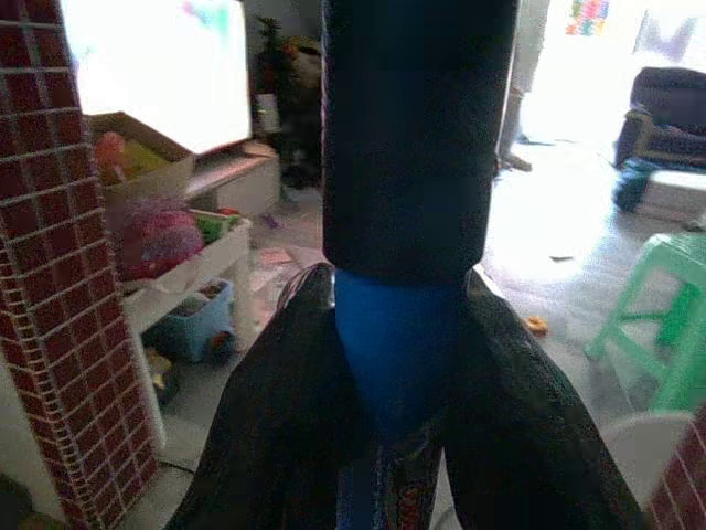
[request] Depth of the spot at column 357, row 269 from the viewer?
[A] 0.5 inches [B] 2.4 inches [C] 1.1 inches
[reply] B
[request] Less than 10 inches from the camera: is that where the spot at column 64, row 475 is?
[A] Yes [B] No
[reply] B
[request] The spot at column 195, row 322 and the spot at column 194, row 275: which one is nearer to the camera?
[A] the spot at column 194, row 275 [B] the spot at column 195, row 322
[reply] A
[request] Looking at this photo, what's the depth of the spot at column 122, row 159?
[A] 41.6 inches [B] 412.5 inches [C] 89.4 inches [D] 192.0 inches
[reply] A
[request] Which one is closer to the lens, the spot at column 158, row 313 or the spot at column 359, row 364, in this image?
[A] the spot at column 359, row 364 [B] the spot at column 158, row 313
[reply] A
[request] Estimate the true distance between the spot at column 359, row 364 and the spot at column 158, row 313.
[A] 37.9 inches [B] 69.9 inches [C] 20.6 inches
[reply] A
